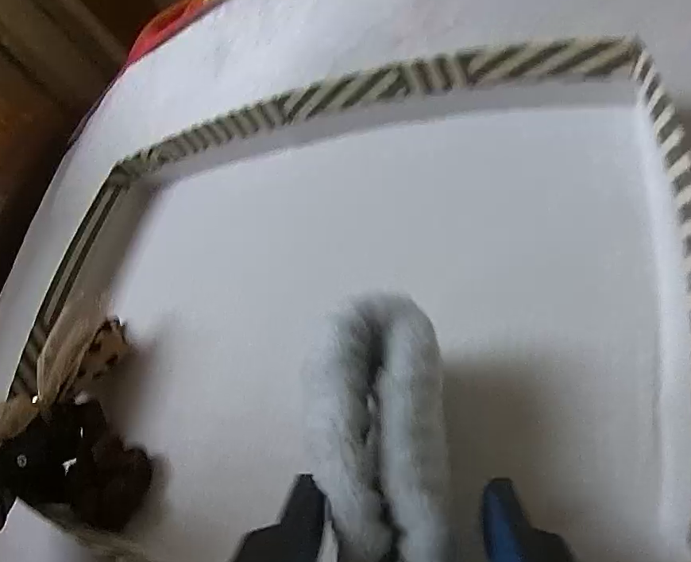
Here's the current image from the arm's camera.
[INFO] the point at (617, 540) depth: 10.5 centimeters
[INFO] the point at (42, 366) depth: 21.8 centimeters
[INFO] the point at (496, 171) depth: 19.6 centimeters
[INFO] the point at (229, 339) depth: 21.4 centimeters
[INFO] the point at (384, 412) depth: 11.9 centimeters
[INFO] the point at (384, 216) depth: 20.9 centimeters
